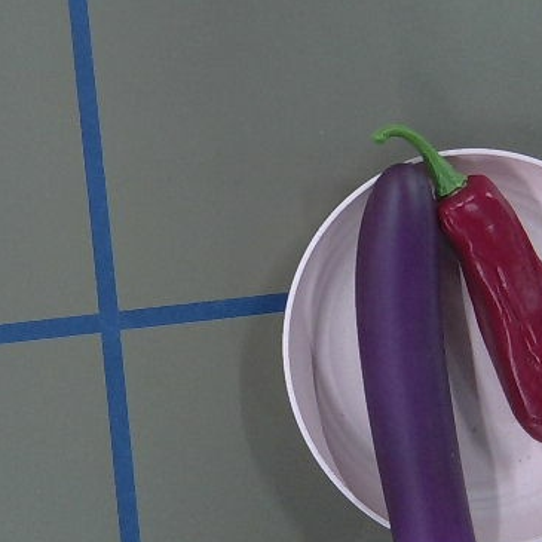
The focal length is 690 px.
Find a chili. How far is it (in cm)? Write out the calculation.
Pixel: (510, 305)
Edge pixels: (467, 285), (534, 251)
Span in the image = √((534 - 467)² + (285 - 251)²) = 75 px
Real span ≈ 3.6 cm
Distance = focal length · real span / span in the image = 690 · 3.6 / 75 = 33.1 cm
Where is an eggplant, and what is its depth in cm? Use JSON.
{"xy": [412, 373], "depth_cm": 31.4}
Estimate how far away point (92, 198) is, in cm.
37.3
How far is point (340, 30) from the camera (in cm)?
38.5
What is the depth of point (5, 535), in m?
0.36
